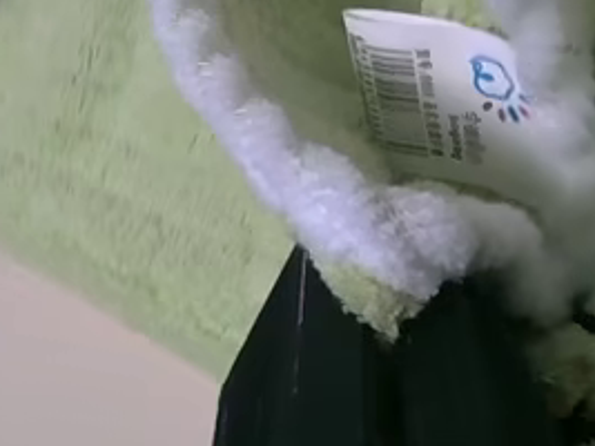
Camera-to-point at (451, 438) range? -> About 8.2 centimetres.
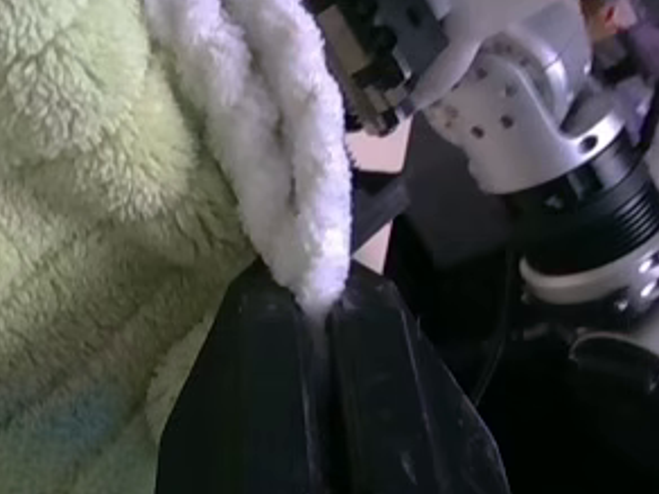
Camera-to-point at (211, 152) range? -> About 17.4 centimetres.
